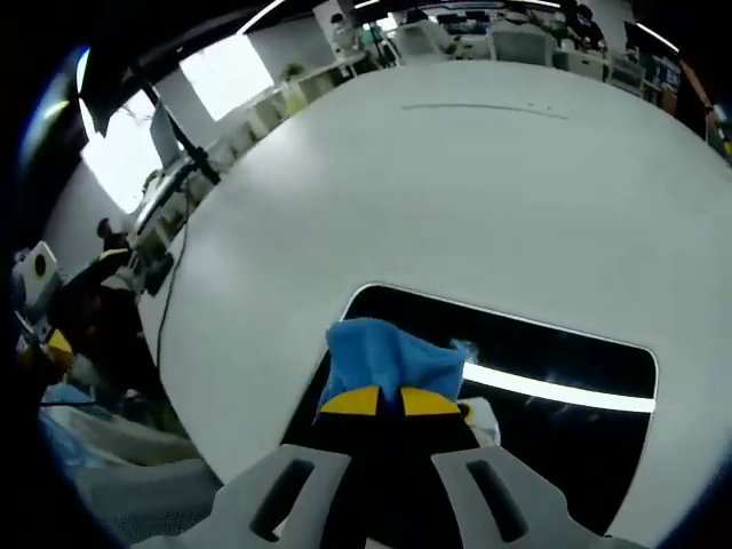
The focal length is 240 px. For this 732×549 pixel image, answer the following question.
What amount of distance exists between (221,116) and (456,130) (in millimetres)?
5180

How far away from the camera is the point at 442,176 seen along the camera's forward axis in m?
0.221

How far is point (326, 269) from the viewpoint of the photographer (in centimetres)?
20.2

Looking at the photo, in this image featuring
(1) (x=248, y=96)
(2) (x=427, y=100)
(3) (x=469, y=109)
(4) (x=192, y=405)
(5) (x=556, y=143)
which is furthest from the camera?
(1) (x=248, y=96)

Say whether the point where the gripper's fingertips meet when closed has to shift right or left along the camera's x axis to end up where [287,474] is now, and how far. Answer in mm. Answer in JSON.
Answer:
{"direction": "left", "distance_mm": 35}

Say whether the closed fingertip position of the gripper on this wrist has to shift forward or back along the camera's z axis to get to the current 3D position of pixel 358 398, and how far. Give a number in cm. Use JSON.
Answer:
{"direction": "back", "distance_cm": 3.6}

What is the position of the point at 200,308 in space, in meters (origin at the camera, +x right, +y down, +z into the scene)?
(-0.221, 0.035, 0.243)

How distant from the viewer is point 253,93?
3363mm

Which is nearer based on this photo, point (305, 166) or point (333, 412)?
point (333, 412)

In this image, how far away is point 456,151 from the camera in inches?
9.43

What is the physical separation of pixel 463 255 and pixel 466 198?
0.212 feet

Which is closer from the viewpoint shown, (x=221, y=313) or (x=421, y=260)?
(x=421, y=260)

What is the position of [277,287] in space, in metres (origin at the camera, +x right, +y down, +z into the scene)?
(-0.093, 0.007, 0.211)

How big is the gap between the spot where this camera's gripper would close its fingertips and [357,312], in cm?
5.6

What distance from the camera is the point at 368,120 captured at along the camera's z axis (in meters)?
0.373

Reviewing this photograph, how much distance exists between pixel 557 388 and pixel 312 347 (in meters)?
0.164

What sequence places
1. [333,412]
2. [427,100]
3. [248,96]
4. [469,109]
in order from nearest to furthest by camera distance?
[333,412]
[469,109]
[427,100]
[248,96]

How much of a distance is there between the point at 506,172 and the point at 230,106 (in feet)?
17.645

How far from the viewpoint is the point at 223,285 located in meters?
0.246

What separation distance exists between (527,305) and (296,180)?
0.326m

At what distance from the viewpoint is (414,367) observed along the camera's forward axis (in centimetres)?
10.9

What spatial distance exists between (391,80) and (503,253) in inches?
28.09

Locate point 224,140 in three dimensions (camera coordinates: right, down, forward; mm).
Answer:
(-2955, -2716, 3403)

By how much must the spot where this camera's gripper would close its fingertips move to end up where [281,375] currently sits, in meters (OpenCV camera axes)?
(-0.083, 0.017, 0.034)

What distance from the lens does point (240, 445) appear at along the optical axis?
0.138 meters

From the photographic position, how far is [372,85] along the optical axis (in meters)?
0.576

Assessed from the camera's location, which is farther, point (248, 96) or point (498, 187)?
point (248, 96)
